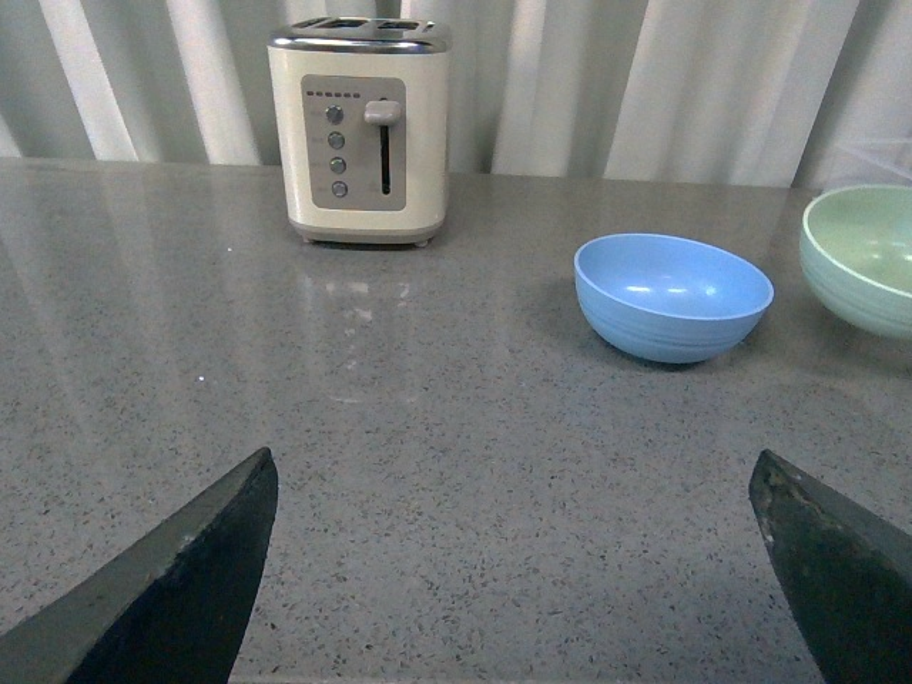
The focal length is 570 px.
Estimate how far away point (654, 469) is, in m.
0.31
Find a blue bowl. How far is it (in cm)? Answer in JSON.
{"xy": [673, 299], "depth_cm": 44.4}
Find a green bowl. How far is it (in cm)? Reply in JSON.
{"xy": [857, 235], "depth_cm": 44.3}
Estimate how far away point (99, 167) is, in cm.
75.1
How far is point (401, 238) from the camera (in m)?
0.53
